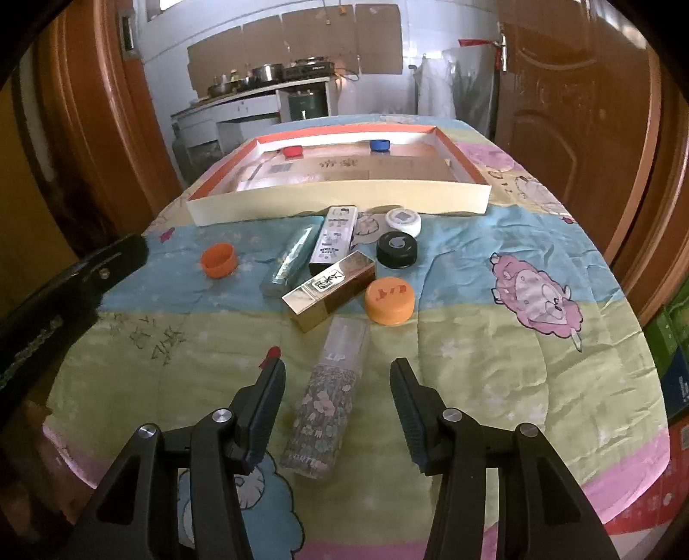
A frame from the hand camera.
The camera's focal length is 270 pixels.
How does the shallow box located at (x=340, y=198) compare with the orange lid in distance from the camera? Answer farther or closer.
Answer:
Farther
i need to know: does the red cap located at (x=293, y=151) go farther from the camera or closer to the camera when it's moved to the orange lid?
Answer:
Closer
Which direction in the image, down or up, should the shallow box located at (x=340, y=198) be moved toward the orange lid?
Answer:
Down
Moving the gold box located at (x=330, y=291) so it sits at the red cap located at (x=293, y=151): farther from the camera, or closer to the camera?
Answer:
Farther
